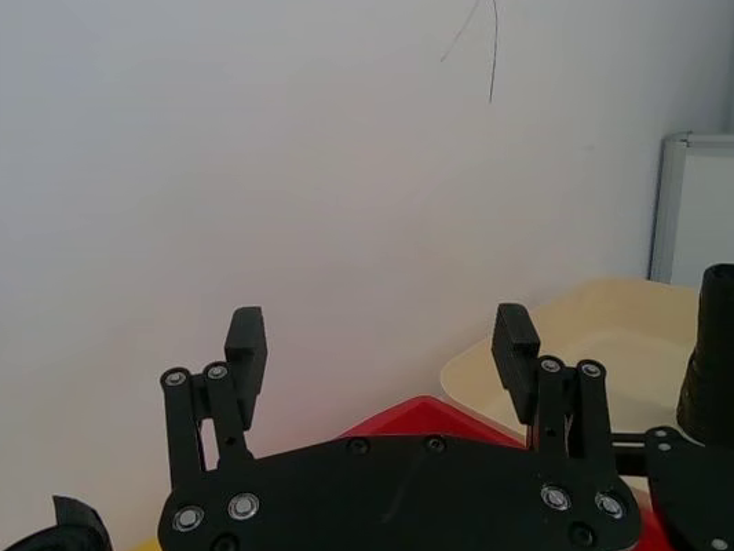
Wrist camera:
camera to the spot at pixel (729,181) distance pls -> ~0.746 meters
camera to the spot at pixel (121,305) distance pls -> ~0.370 meters
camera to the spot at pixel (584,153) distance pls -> ~0.681 meters
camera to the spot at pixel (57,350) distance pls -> ~0.350 meters
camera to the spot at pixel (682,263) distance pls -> ~0.837 meters
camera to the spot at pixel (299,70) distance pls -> ~0.413 meters
